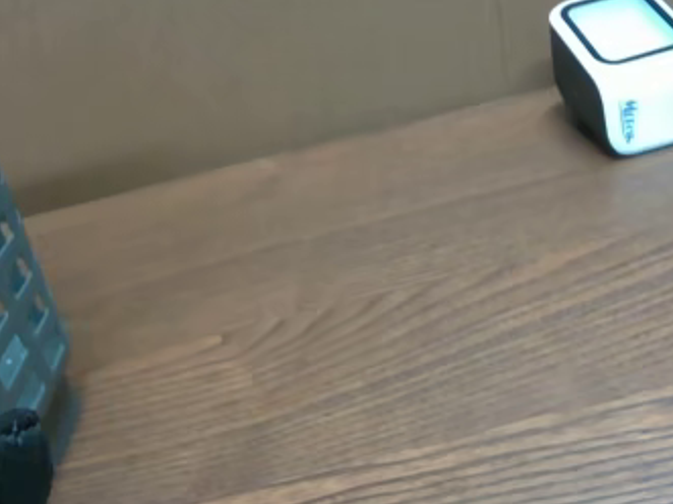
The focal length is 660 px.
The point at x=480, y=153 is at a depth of 52.4 cm.
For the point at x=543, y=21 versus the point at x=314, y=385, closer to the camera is the point at x=314, y=385.
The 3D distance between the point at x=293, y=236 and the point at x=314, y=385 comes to 15.9 cm.
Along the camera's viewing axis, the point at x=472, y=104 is 61.6 cm out.
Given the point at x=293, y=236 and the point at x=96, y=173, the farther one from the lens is the point at x=96, y=173.
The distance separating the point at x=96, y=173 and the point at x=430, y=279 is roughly 39.2 cm.
